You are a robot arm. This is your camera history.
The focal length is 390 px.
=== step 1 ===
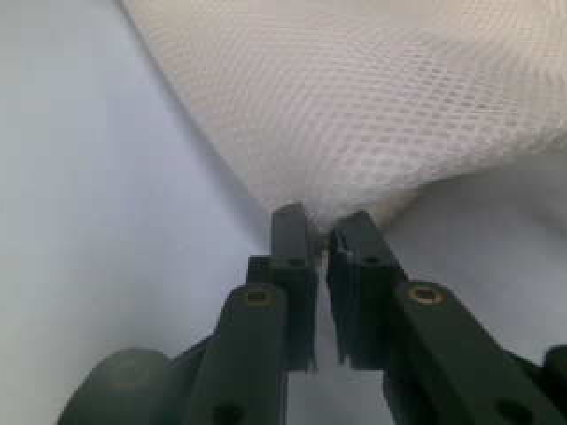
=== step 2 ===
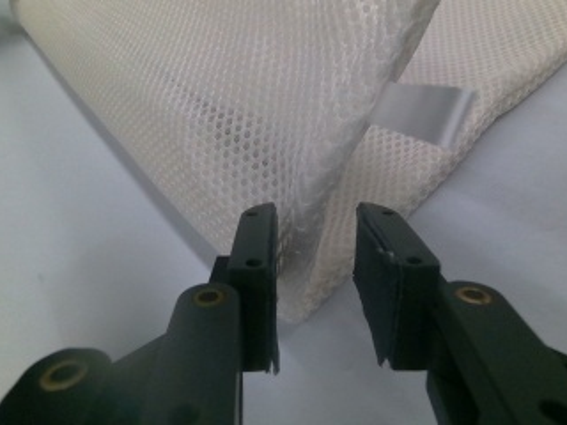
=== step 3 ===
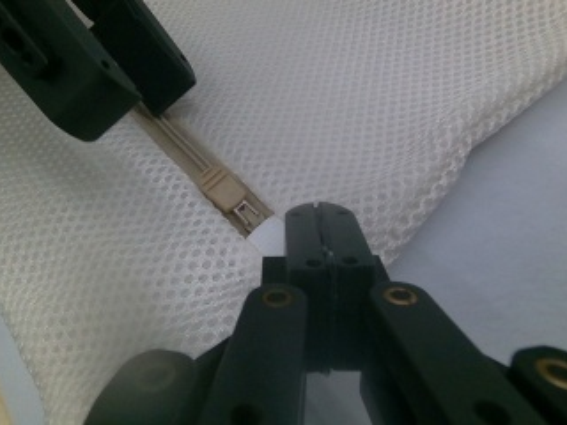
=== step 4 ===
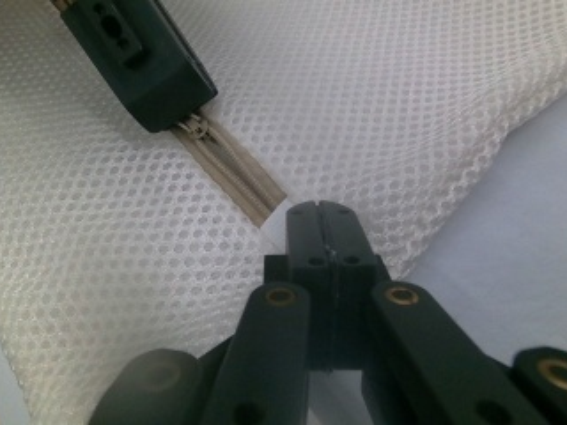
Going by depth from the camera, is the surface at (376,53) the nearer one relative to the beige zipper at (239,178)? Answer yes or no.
No.
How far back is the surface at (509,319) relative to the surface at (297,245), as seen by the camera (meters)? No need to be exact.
~0.03 m.
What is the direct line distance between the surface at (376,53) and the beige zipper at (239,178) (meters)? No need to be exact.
~0.08 m.
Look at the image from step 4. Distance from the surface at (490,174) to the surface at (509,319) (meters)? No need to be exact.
~0.05 m.
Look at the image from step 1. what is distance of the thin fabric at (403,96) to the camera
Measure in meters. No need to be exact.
~0.12 m.
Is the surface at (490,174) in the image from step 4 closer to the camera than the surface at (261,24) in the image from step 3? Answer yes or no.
Yes.
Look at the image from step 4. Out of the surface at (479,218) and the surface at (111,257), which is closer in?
The surface at (111,257).
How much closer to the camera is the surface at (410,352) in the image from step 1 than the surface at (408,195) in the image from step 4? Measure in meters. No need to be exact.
0.03 m.
